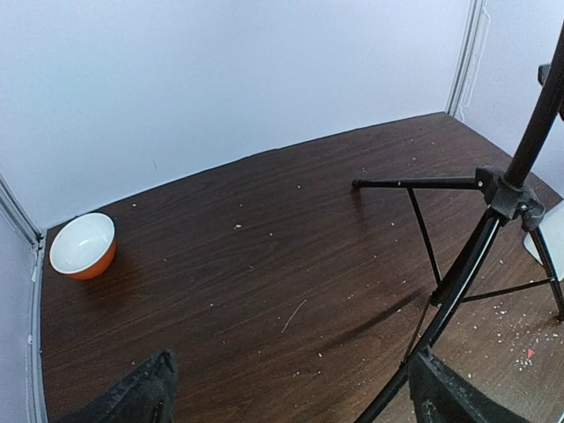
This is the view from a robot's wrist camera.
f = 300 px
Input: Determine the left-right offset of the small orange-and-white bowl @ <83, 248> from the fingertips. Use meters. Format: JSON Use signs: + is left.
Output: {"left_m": 0.337}
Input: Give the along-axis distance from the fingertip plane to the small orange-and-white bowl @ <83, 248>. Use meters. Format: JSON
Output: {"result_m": 0.270}
